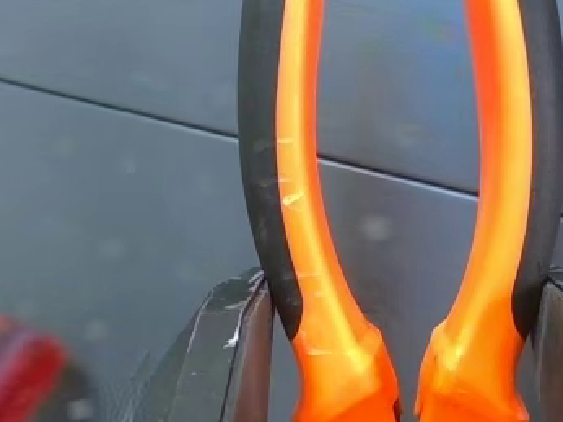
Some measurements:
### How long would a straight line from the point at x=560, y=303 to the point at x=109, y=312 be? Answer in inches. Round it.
5

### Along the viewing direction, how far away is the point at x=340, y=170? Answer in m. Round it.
0.16

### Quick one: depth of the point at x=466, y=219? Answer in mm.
152

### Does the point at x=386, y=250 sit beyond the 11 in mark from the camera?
no

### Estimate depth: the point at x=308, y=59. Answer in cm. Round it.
12

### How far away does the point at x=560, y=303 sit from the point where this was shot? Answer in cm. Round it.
11

